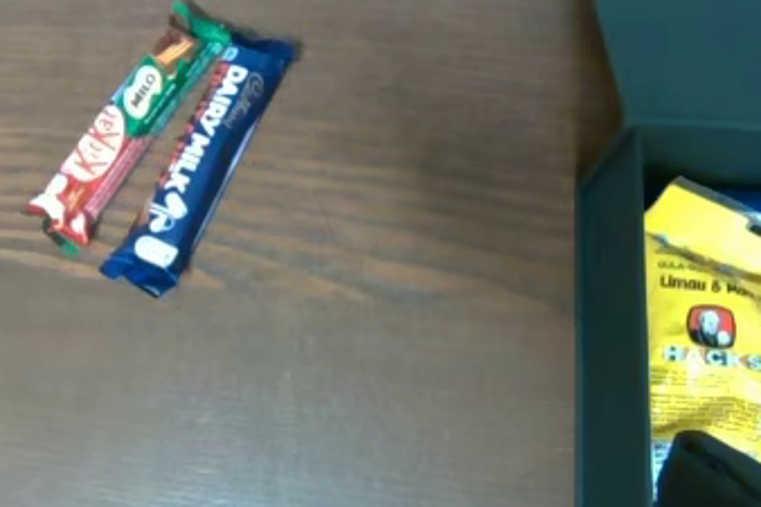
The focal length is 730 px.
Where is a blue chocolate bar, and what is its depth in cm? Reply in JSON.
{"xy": [156, 251], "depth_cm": 35.2}
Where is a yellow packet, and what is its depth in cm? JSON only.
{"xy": [755, 303], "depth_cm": 29.2}
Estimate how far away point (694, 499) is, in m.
0.086
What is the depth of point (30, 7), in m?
0.423
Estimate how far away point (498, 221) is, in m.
0.361
